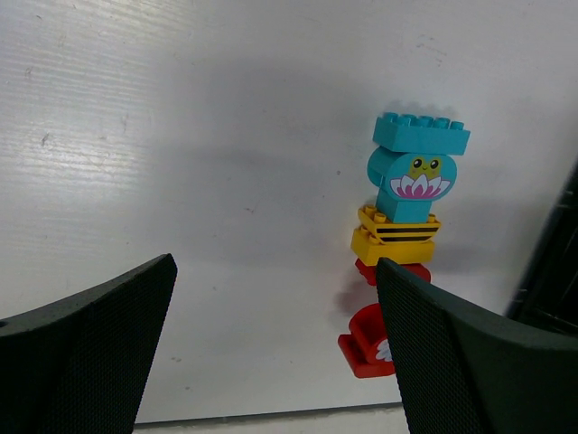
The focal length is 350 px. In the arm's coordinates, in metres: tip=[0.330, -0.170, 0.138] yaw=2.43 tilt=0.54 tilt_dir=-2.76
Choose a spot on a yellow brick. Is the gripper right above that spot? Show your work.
Yellow brick: pixel (366, 246)
Going straight down, the gripper lands at: (235, 177)
Offset right in the image ≈ 0.101 m
Offset up in the image ≈ -0.058 m
Image right, in the arm's axes = (cos(yaw), sin(yaw)) = (cos(2.43), sin(2.43)) = (-0.757, 0.653)
Image up, in the arm's axes = (-sin(yaw), cos(yaw)) = (-0.653, -0.757)
Move = offset right × image right + offset up × image up = 0.101 × (-0.757, 0.653) + (-0.058) × (-0.653, -0.757) = (-0.039, 0.110) m
Target = tip + move = (0.330, -0.170) + (-0.039, 0.110) = (0.291, -0.060) m
Length of the move = √((-0.039)² + 0.110²) = 0.117 m
Lined up (within 0.02 m)? 0.117 ≥ 0.02, so no
